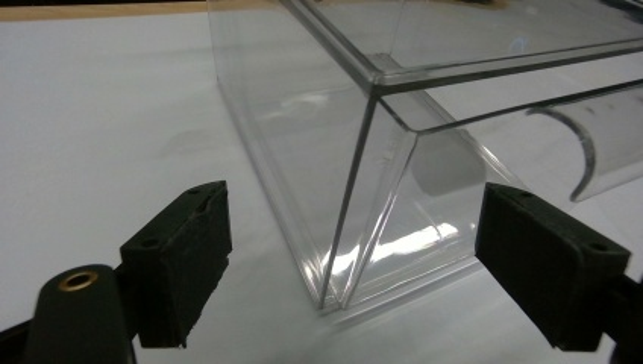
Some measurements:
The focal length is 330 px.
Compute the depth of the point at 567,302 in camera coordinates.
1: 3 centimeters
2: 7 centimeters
2
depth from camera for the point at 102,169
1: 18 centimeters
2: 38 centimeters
1
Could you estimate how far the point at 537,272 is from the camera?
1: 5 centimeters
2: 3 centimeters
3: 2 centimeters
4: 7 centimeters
4
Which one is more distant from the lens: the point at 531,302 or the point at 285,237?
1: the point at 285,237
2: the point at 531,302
1
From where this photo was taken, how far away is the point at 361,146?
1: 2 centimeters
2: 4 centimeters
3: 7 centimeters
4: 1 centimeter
3
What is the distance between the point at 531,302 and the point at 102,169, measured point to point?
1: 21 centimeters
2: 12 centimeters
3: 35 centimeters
1
